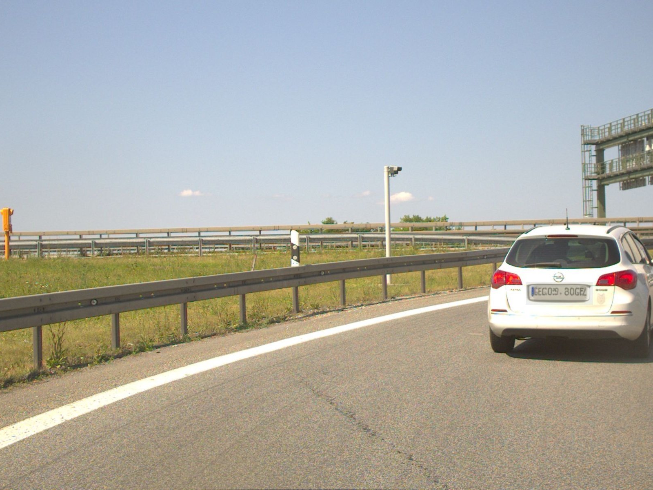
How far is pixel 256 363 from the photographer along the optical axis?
47.8ft

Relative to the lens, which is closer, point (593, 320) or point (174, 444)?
point (174, 444)

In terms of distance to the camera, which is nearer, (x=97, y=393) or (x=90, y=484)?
(x=90, y=484)

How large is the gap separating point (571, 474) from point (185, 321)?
39.7ft

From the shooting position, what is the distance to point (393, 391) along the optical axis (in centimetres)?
1256

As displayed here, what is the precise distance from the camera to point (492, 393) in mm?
12541

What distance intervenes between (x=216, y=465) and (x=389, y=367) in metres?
6.08

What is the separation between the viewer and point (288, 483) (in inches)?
320

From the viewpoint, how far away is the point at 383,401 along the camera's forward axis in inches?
472

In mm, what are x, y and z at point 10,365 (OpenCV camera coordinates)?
(-3176, 1201, 14002)

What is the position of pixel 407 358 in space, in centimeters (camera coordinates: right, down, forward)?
(89, 124, 1532)

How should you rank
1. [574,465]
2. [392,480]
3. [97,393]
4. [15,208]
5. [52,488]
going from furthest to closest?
[15,208] > [97,393] > [574,465] > [392,480] > [52,488]

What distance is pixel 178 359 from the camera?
48.5ft

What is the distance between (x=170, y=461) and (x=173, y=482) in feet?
2.12

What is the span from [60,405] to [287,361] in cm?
419

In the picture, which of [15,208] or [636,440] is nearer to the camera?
[636,440]

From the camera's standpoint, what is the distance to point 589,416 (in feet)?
36.3

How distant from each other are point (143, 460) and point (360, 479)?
1459 mm

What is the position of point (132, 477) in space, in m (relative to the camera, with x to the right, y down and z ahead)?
(-1.13, 1.35, 8.15)

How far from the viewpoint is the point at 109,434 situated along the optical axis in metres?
9.79

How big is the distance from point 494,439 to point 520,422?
0.92 metres

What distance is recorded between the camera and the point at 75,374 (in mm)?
13186

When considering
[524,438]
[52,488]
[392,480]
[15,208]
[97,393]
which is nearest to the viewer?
[52,488]
